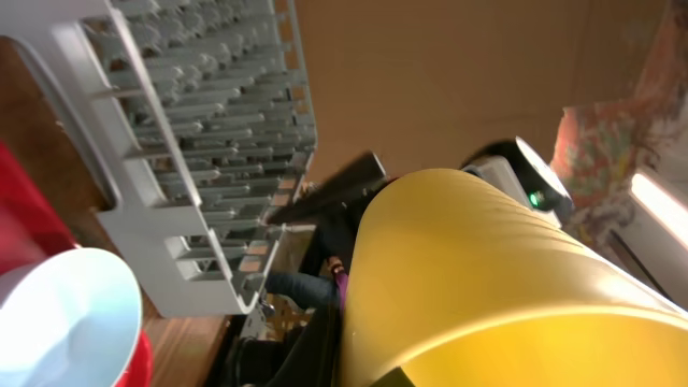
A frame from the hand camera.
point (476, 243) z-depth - 0.075 m
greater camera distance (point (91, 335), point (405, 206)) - point (91, 335)
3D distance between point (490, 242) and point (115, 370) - 0.318 m
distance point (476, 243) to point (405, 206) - 0.029 m
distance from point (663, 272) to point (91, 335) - 3.234 m
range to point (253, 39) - 0.656 m
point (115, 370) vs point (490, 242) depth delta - 0.198 m
